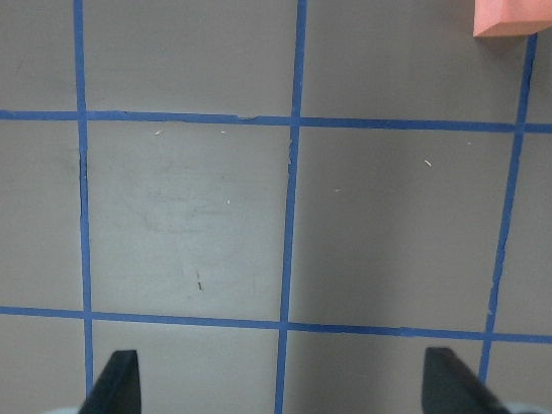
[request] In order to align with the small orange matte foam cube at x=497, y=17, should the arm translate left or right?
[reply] right
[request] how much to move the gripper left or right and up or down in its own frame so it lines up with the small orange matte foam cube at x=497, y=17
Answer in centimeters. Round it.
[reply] 21 to the right; 18 up
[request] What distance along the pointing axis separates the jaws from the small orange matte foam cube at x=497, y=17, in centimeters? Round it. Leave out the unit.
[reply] 33
